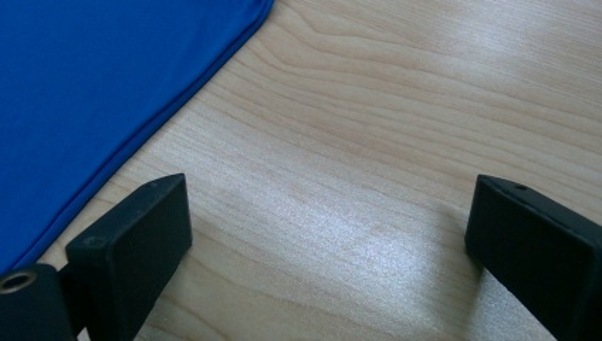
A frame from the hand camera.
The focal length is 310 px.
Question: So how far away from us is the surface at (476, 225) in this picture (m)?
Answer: 0.082 m

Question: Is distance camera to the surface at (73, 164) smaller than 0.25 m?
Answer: yes

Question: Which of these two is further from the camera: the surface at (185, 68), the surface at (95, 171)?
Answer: the surface at (185, 68)

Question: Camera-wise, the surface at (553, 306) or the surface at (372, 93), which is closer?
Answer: the surface at (553, 306)

